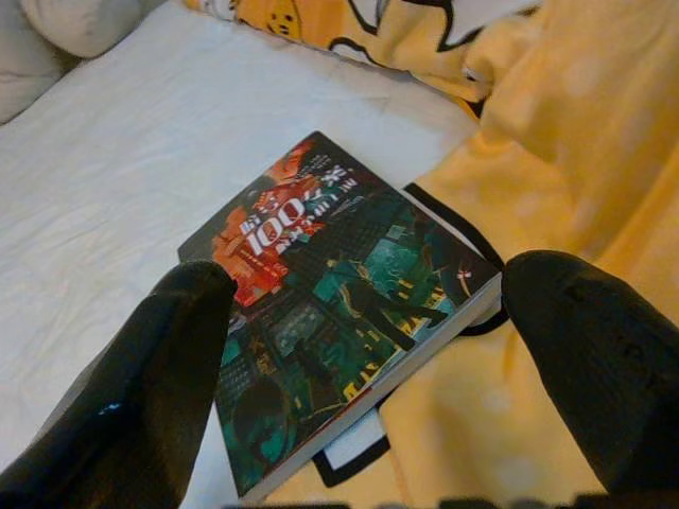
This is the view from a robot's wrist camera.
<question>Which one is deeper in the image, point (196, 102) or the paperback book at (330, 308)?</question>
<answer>Point (196, 102).</answer>
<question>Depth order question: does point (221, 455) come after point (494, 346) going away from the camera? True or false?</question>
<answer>True.</answer>
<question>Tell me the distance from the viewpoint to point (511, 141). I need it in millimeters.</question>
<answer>187 millimeters.</answer>
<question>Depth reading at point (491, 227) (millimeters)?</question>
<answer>199 millimeters.</answer>
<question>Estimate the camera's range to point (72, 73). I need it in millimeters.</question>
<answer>911 millimeters.</answer>
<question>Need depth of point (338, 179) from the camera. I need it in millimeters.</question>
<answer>270 millimeters.</answer>
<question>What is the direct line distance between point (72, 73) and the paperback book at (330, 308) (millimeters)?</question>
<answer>990 millimeters.</answer>
